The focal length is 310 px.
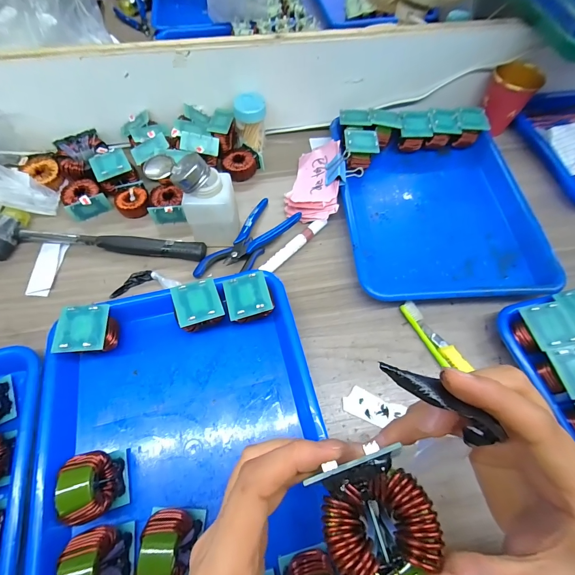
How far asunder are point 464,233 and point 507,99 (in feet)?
0.838

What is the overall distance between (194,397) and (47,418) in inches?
5.10

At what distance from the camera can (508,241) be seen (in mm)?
419

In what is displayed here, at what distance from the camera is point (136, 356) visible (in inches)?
13.04

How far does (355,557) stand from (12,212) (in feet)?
1.694

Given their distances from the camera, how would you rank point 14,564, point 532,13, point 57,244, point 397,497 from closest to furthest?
point 397,497, point 14,564, point 57,244, point 532,13

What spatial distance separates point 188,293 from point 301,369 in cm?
14.0

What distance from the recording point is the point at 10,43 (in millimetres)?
423

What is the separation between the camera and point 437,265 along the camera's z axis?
0.394 m

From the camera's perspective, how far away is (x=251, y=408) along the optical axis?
31.0cm

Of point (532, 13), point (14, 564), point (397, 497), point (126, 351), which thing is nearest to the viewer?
point (397, 497)

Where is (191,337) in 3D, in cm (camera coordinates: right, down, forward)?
(-10.6, 5.6, 33.9)

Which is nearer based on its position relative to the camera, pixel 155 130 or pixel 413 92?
pixel 155 130

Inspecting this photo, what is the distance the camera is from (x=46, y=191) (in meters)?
0.408

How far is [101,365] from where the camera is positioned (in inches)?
12.86

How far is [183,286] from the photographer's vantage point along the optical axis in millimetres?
321

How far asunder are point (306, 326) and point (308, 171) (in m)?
0.243

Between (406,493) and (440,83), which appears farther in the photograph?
(440,83)

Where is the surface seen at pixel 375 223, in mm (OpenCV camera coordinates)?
(123, -89, 429)

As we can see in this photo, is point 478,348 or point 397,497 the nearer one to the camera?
point 397,497

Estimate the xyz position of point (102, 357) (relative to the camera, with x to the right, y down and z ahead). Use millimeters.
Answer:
(-200, 75, 331)

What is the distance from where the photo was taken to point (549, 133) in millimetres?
481

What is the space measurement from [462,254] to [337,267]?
0.170m
